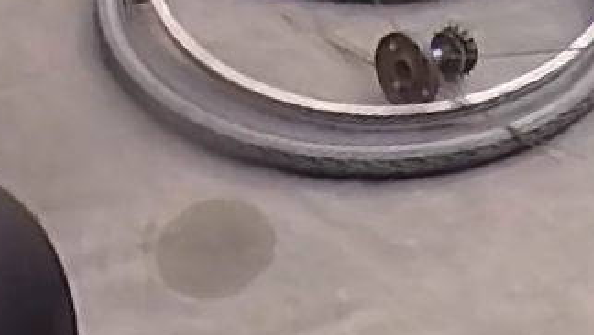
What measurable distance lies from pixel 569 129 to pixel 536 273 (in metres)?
0.197

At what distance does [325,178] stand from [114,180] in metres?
0.228

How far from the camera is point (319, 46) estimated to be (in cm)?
121.8

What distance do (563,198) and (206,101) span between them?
405 mm

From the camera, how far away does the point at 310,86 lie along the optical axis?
1223 mm

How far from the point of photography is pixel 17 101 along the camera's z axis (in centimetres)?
124.2

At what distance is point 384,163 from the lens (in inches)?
41.70

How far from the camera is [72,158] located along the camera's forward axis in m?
1.185

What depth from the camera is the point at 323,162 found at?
3.517 ft

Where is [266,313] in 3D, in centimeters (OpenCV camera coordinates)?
(-2.6, 13.0, 95.8)

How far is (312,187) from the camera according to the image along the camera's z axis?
1080 mm

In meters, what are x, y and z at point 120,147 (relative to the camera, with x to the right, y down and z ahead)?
(-0.190, -0.023, 1.167)

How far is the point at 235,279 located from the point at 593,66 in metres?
0.445

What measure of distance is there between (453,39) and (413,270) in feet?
0.949

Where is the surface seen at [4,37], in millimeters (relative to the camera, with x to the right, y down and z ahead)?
(-342, -155, 1275)

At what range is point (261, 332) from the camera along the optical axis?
94.3 cm

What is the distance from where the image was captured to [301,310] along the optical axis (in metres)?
0.957
